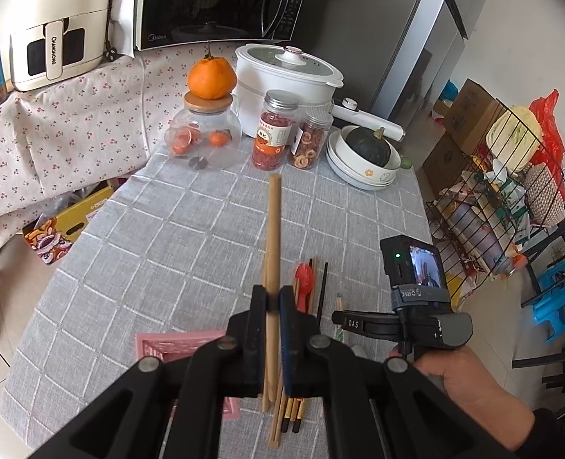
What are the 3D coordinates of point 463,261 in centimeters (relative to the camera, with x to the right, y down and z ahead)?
(48.9, 8.4, 54.7)

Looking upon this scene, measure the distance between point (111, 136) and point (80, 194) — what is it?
156 millimetres

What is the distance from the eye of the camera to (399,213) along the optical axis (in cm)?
50.8

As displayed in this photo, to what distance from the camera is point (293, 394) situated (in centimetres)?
6.8

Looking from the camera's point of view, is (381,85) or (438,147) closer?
(381,85)

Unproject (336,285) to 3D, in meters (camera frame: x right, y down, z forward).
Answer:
(0.080, 0.084, 0.364)

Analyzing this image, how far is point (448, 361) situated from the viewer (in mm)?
158

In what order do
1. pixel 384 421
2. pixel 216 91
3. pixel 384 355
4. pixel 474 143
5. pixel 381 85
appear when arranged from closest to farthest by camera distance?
1. pixel 384 421
2. pixel 384 355
3. pixel 216 91
4. pixel 381 85
5. pixel 474 143

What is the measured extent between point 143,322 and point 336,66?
0.873 meters

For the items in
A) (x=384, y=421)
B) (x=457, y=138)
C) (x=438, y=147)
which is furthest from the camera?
(x=438, y=147)

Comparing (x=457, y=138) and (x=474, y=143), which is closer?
(x=474, y=143)

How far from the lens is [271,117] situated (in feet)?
1.283

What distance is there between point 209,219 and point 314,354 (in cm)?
32.6

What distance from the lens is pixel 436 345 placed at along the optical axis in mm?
157

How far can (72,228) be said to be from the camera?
18.17 inches

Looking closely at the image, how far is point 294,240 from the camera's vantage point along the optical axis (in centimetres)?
39.3

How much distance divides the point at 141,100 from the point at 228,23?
0.279m

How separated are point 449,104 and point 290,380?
114.10 inches

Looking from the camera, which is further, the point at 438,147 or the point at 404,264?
the point at 438,147

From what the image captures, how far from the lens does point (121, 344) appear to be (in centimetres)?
23.1

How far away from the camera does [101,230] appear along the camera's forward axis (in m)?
0.305

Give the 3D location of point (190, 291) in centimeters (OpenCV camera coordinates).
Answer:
(-11.8, 7.9, 30.0)

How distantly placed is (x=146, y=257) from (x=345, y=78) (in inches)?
30.87
